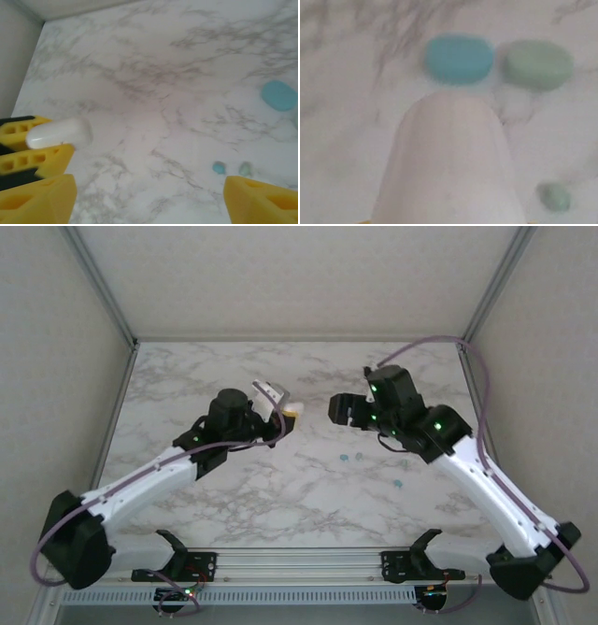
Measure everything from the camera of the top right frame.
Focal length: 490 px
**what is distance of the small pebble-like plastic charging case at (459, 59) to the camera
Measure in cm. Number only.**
42.0

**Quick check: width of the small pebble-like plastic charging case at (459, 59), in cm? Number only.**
6.0

